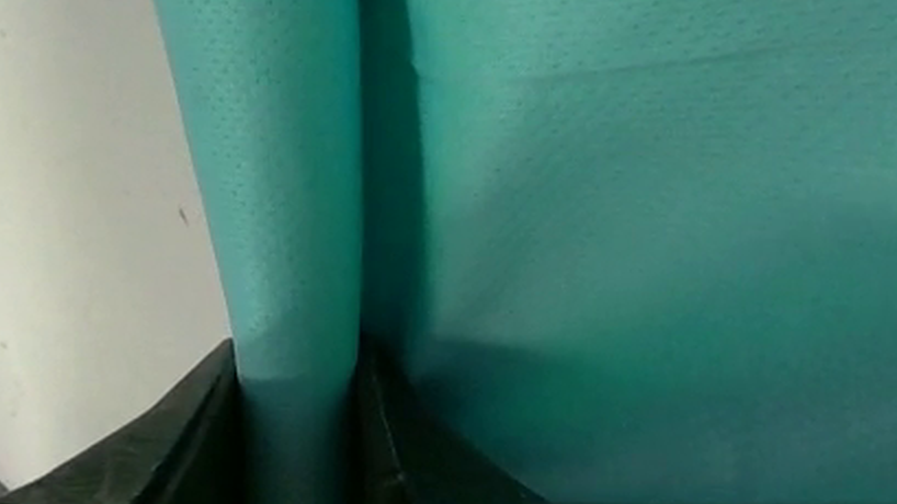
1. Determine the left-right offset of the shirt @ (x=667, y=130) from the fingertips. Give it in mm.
Right 42 mm
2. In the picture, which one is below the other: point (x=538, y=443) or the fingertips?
Point (x=538, y=443)
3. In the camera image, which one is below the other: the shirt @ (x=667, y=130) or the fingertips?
The fingertips
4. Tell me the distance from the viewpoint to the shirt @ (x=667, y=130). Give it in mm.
95 mm
